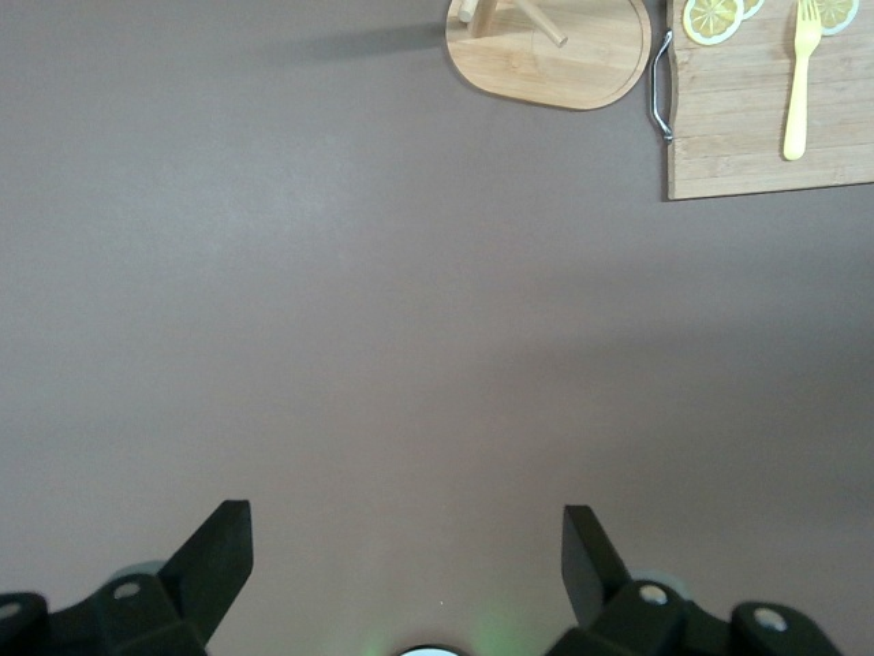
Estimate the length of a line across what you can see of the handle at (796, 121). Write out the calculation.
True size: about 10.5 cm
Edge pixels: (792, 160), (805, 57)
Size in pixels = sqrt((805 - 792)^2 + (160 - 57)^2) = 104 px
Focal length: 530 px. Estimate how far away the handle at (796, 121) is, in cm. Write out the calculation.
Depth = focal length * true size / size in pixels = 530 * 10.5 / 104 = 53.5 cm
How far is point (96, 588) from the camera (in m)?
0.680
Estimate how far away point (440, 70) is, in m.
0.571
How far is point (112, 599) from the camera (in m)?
0.104
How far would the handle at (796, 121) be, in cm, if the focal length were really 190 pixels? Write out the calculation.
Depth = focal length * true size / size in pixels = 190 * 10.5 / 104 = 19.2 cm
